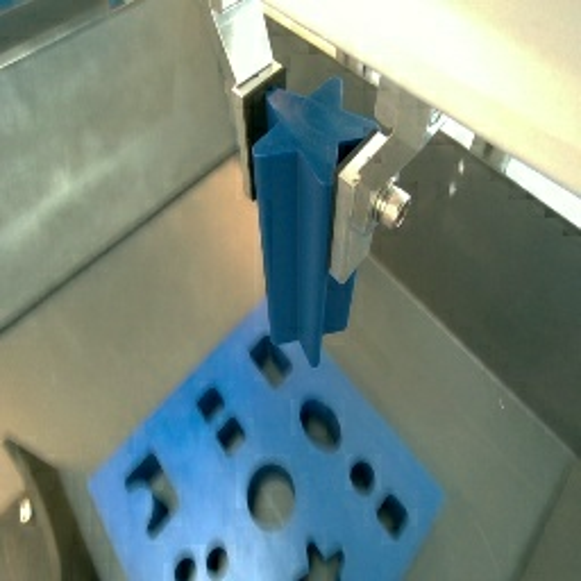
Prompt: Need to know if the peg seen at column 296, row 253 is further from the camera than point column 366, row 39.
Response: yep

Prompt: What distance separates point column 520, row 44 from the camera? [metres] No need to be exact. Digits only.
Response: 0.06

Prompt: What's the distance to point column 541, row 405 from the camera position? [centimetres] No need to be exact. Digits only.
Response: 37

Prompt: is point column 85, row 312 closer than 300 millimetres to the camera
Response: nope

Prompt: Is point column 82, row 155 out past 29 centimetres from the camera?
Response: yep

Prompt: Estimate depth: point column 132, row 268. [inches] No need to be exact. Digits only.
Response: 19

